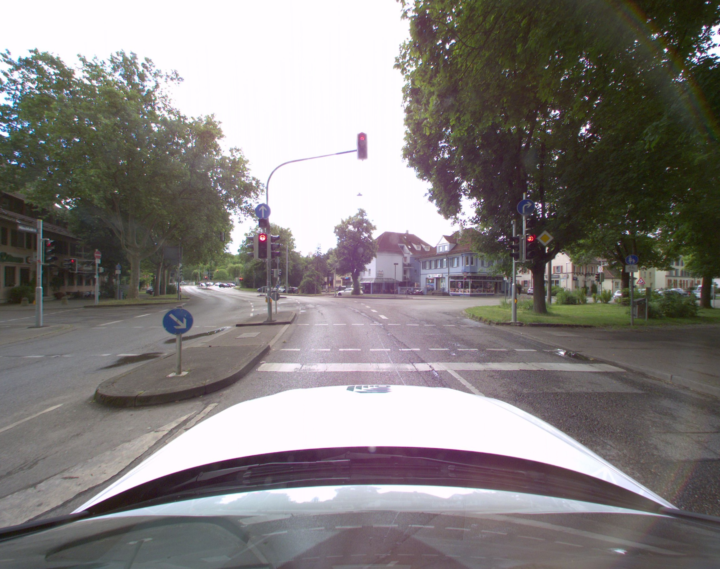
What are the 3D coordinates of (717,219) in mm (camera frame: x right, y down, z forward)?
(17742, -3174, 13581)

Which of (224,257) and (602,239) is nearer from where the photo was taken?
(602,239)

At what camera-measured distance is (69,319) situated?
13.5 metres

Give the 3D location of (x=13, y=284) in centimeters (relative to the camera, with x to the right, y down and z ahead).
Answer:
(-2810, 12, 2153)

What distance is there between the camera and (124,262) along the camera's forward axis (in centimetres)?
2833

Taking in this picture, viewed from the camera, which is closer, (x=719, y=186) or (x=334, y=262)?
(x=719, y=186)

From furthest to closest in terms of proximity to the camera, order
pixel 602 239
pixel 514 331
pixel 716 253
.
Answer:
pixel 602 239
pixel 716 253
pixel 514 331

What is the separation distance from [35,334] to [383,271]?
50737 mm

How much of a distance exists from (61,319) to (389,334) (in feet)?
54.6

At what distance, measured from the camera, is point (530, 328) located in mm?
9534

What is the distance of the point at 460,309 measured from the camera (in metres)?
18.8

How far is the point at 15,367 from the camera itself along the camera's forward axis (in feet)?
17.4

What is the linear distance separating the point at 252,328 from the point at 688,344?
13.0 metres

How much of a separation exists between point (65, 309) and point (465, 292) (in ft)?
146

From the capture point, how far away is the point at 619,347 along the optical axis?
6.62 metres

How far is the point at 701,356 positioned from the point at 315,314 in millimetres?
12994

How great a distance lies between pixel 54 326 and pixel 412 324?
14.2 meters

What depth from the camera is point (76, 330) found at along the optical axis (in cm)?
986

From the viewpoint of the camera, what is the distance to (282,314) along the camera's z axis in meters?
12.6

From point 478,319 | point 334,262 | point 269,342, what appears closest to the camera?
point 269,342

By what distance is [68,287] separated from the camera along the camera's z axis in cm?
2860

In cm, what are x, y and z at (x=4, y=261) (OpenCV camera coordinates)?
(-2761, -159, 2062)

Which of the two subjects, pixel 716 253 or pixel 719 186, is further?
pixel 716 253
